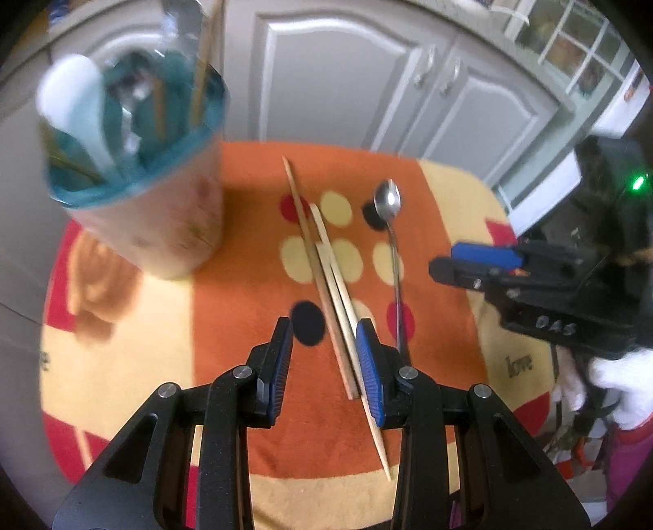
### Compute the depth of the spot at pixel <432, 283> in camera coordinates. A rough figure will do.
0.22 metres.

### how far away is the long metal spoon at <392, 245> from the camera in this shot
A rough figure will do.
0.23 metres.

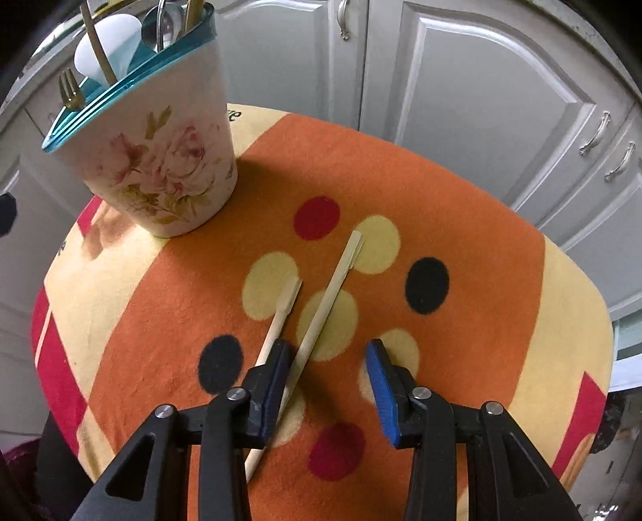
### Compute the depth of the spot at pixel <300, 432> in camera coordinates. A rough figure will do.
0.12 metres.

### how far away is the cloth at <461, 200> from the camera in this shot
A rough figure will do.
0.17 metres.

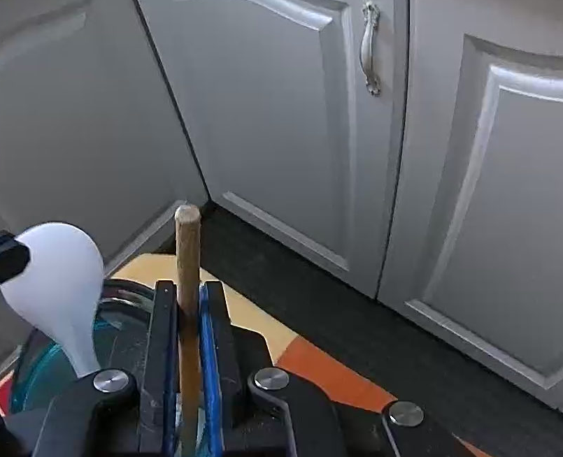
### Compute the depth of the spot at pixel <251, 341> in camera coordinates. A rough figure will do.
0.10 metres.

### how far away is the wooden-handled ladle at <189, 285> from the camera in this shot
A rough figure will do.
0.11 metres.

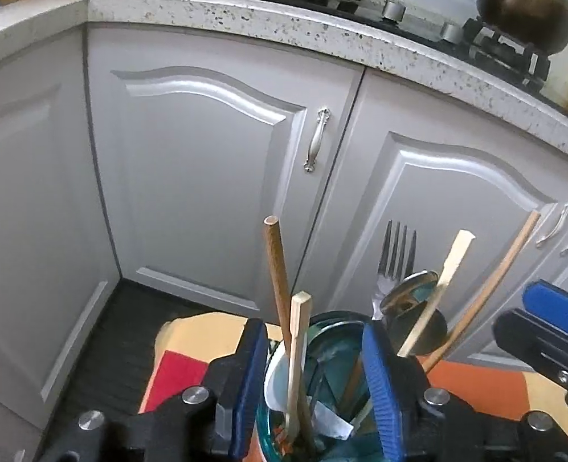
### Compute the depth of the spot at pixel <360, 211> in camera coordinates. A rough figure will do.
0.58 metres.

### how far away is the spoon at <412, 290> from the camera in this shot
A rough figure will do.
0.17 metres.

